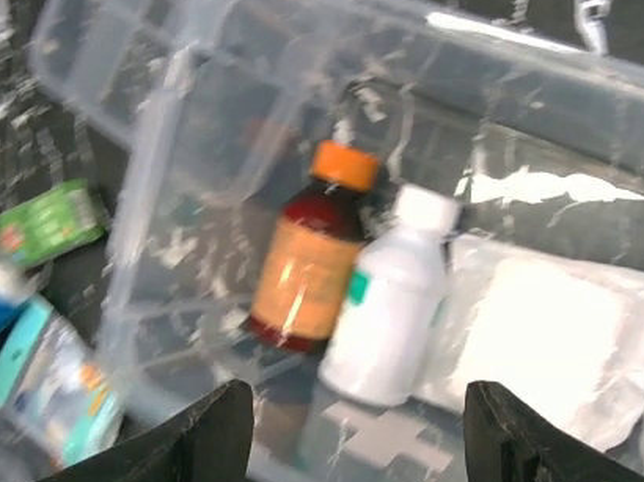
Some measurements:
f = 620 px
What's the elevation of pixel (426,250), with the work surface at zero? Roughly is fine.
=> 0.04 m
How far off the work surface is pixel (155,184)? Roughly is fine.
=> 0.12 m
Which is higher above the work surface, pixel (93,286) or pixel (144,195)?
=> Pixel (144,195)
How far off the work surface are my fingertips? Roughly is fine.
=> 0.17 m
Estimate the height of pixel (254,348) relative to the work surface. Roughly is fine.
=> 0.05 m
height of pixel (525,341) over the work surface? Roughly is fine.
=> 0.03 m
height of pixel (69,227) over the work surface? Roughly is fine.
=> 0.02 m
